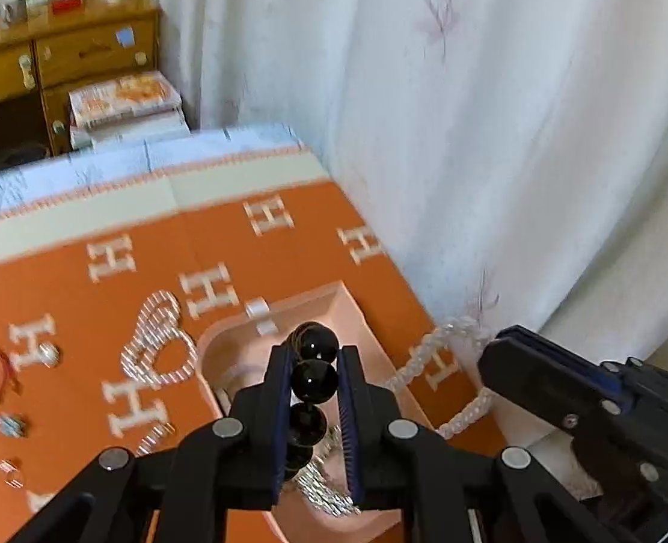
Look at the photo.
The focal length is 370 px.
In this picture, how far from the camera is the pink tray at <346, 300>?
29.8 centimeters
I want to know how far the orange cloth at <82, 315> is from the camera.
26.9 centimeters
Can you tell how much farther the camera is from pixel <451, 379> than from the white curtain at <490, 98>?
7.1 centimeters
